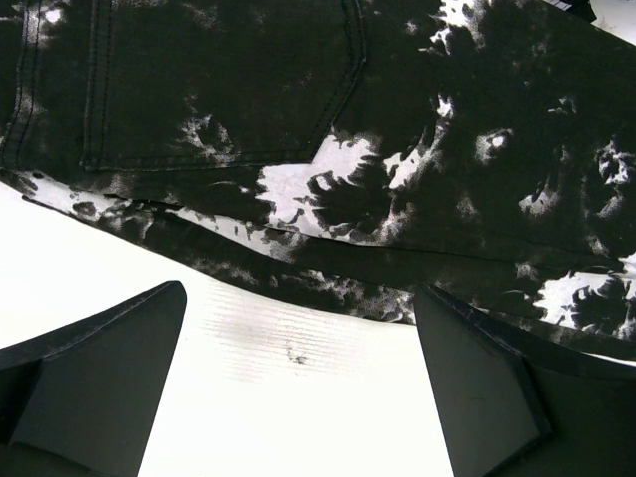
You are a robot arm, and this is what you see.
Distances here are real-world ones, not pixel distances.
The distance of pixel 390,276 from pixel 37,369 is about 24.3 cm.
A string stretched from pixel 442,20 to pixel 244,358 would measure 26.7 cm.
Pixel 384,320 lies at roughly 29.7 cm from the camera.
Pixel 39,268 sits 26.3 cm from the camera.
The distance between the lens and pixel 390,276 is 29.0 cm.
